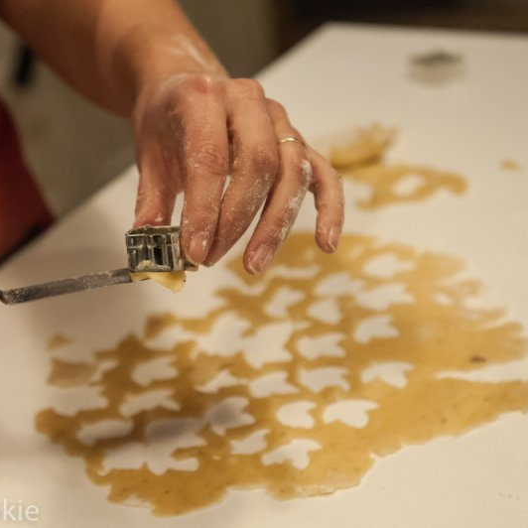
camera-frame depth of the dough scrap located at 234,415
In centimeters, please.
74 centimeters.
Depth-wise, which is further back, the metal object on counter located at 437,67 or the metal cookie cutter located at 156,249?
The metal object on counter.
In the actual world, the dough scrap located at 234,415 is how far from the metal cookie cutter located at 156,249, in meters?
0.12 meters.
